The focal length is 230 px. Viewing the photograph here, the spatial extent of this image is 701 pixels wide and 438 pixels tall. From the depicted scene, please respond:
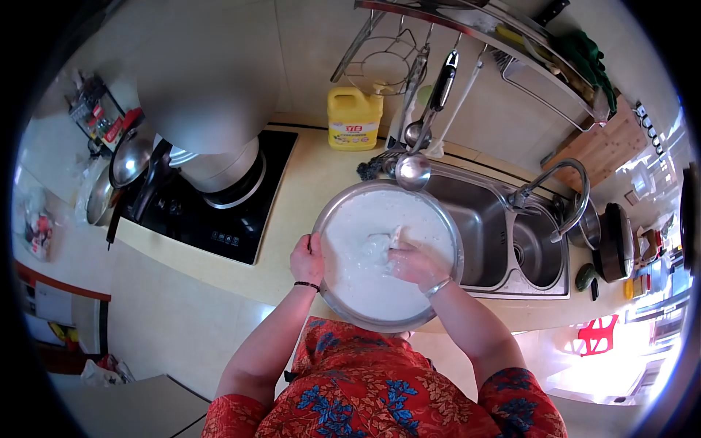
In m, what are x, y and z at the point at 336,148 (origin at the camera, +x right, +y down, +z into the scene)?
(-0.056, -0.220, 0.664)

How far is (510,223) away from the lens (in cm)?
66.0

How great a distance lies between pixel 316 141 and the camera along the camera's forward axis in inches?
27.06

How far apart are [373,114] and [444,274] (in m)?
0.429

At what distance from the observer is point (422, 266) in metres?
0.405

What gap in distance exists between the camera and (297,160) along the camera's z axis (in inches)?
26.35

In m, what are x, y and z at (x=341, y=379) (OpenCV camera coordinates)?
(-0.018, 0.210, 0.244)

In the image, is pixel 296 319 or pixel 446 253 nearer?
pixel 296 319

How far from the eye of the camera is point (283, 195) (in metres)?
0.627

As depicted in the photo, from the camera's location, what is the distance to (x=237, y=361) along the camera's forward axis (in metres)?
0.254

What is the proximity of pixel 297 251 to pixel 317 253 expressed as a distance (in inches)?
1.59

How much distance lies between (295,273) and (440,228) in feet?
1.125

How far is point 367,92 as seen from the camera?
501mm

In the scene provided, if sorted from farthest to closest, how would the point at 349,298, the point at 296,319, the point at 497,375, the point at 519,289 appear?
1. the point at 519,289
2. the point at 349,298
3. the point at 296,319
4. the point at 497,375

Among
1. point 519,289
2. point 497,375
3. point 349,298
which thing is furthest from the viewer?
point 519,289

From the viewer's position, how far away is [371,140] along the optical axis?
0.642m

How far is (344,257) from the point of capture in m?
0.484

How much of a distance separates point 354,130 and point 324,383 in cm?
57.6

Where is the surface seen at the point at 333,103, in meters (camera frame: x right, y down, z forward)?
(-0.054, -0.298, 0.516)

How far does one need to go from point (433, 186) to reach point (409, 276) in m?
0.477

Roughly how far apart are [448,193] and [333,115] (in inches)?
20.60

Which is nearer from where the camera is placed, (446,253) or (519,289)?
(446,253)

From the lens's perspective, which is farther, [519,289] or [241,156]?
[519,289]
